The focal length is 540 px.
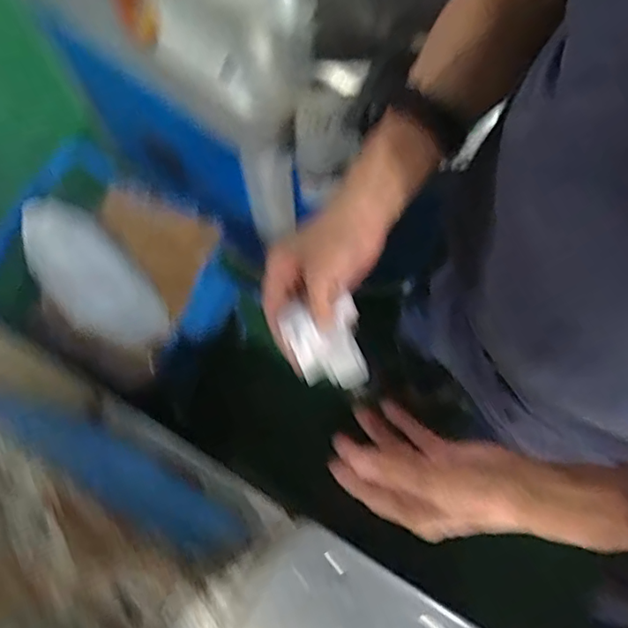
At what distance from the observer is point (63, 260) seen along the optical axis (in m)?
0.771

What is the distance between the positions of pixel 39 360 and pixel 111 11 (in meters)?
0.699

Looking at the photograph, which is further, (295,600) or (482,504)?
(295,600)

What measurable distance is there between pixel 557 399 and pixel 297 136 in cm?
50.7

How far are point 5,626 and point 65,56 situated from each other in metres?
1.041

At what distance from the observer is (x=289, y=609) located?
658mm

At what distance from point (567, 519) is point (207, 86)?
2.565 feet

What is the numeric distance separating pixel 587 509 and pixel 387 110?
318 mm

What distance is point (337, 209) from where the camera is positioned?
440mm

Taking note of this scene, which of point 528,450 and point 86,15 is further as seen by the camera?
point 86,15

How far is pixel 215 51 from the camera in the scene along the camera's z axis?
913 millimetres

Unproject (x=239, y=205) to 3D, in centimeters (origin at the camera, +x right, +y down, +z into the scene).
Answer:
(-19.7, -28.6, 141.9)

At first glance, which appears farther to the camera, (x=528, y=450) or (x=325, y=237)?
(x=528, y=450)

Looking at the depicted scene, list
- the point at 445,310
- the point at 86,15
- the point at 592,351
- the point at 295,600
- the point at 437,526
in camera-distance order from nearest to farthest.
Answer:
the point at 592,351, the point at 437,526, the point at 445,310, the point at 295,600, the point at 86,15

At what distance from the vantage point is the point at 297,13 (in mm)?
935

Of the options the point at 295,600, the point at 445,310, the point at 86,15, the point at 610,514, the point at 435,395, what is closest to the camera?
the point at 610,514

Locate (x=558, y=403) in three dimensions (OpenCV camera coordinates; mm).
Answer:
(169, 62, 386)

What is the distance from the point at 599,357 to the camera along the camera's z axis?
0.318m

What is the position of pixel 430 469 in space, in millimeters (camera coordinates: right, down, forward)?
(87, 116, 413)

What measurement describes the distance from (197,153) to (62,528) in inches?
45.15

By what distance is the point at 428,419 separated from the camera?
128.7 centimetres

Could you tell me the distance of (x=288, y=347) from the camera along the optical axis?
1.519ft

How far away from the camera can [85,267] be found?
0.801 m
